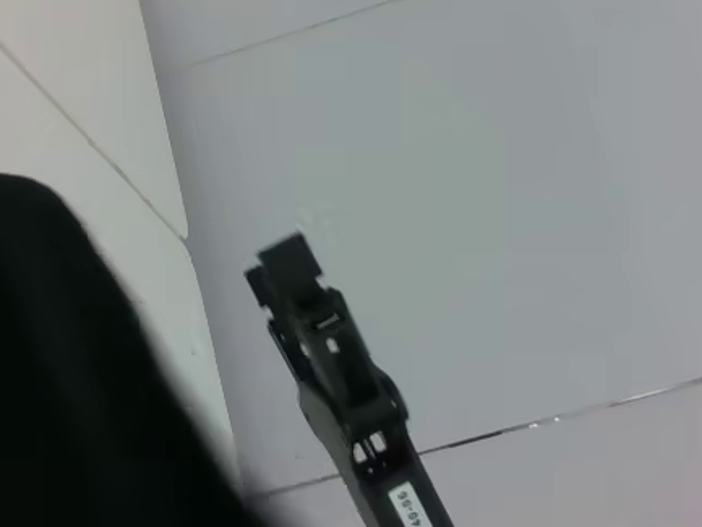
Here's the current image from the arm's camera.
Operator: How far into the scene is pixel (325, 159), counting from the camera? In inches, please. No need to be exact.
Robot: 30
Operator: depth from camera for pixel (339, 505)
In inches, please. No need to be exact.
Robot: 28
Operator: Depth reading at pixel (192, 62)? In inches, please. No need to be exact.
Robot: 31
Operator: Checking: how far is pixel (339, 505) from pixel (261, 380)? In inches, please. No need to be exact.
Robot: 4
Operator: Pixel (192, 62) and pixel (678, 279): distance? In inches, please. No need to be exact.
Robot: 16
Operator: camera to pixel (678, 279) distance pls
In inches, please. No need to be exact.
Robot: 28
